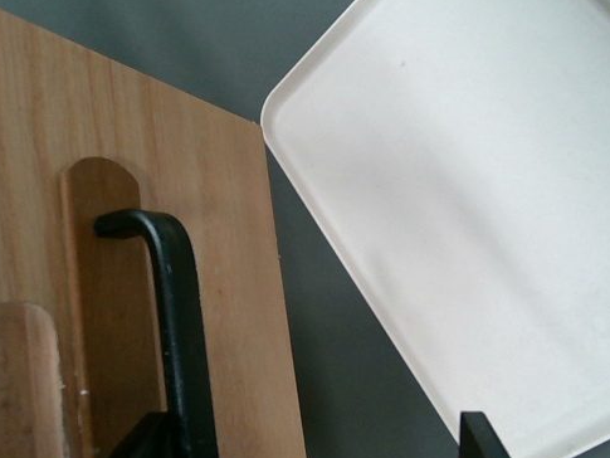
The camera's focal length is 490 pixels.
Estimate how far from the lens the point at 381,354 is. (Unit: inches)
About 15.7 inches.
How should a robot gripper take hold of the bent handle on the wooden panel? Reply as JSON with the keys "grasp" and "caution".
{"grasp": "close the fingers around the straight part of the bar", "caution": "pull gently and steadily, and avoid knocking the wood"}
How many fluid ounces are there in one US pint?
16 fluid ounces
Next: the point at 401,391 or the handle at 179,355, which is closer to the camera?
The handle at 179,355.
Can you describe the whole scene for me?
A light wooden panel with a dark, bent handle fixed to it fills the left side of the view. A pale, shallow tray-like object with a raised rim lies to the right, and both are over a dark grey surface. Dark tips, probably the gripper's, show at the bottom edge.
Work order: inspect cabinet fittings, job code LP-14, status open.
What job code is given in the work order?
The job code is LP-14.
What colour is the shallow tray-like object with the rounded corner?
White
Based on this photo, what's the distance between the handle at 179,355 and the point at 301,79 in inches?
About 14.2 inches.
